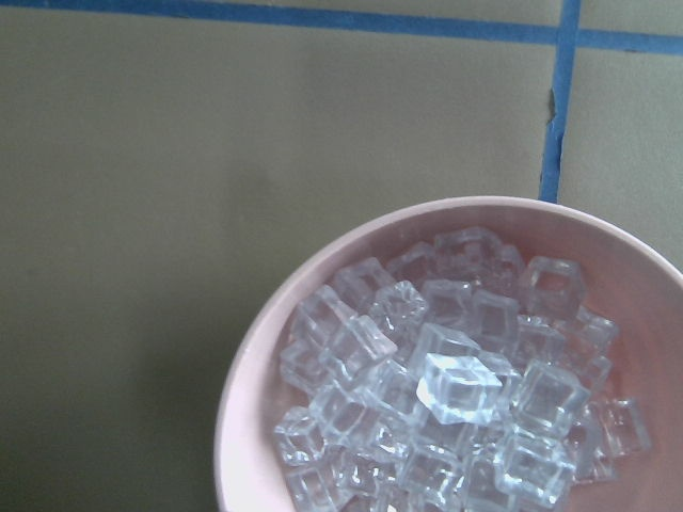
Relative to the camera, the pink bowl @ x=237, y=416 sits at a depth of 200 millimeters.
Seen from the camera, the surface at x=81, y=432 lies at a depth of 295 millimeters.
From the viewpoint of this photo, the surface at x=667, y=388 is 217 millimeters away.
From where the picture was taken, the surface at x=567, y=444 is about 232 millimeters away.
The surface at x=437, y=249 has a depth from the camera of 234 millimeters.
The range from the camera to the surface at x=155, y=288 is 287 millimeters.
